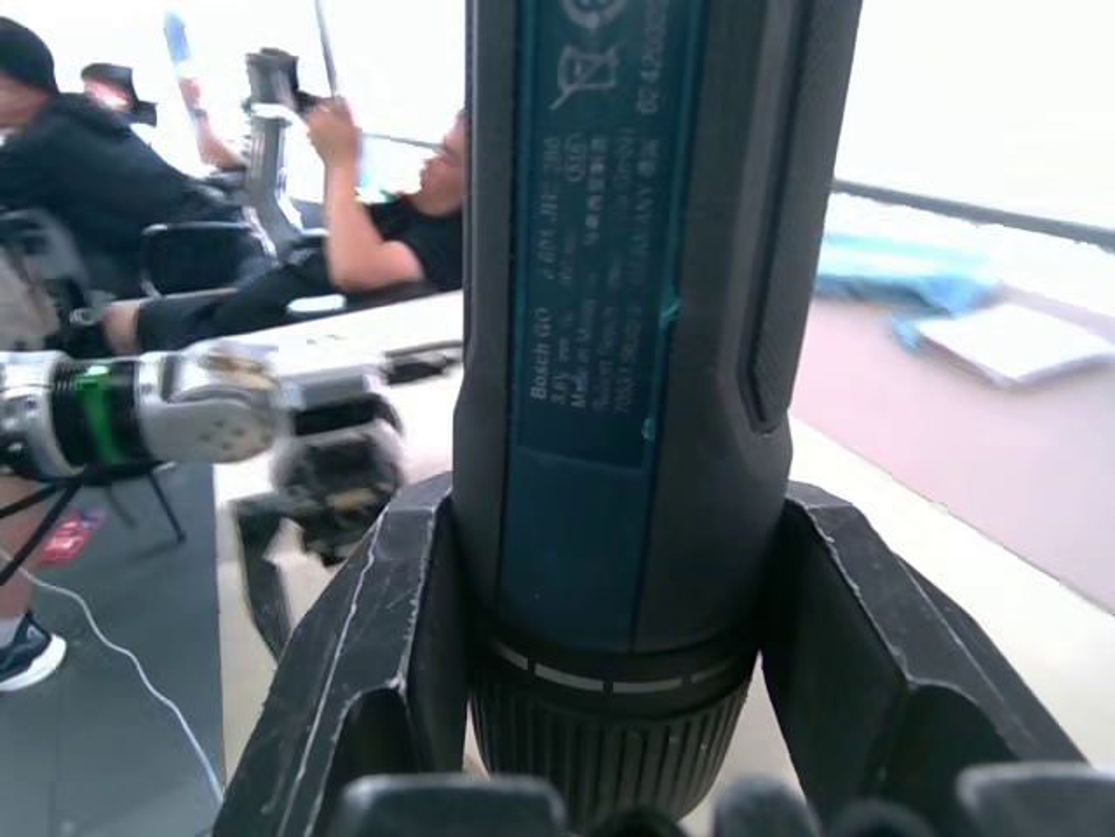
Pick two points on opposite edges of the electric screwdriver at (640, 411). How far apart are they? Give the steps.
Actual size ≈ 3.2 cm
Edges: (457, 404), (786, 417)
Size in the image = √((786 - 457)² + (417 - 404)²) = 329 px
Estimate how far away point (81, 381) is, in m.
0.33
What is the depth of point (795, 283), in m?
0.06
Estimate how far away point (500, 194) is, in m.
0.06
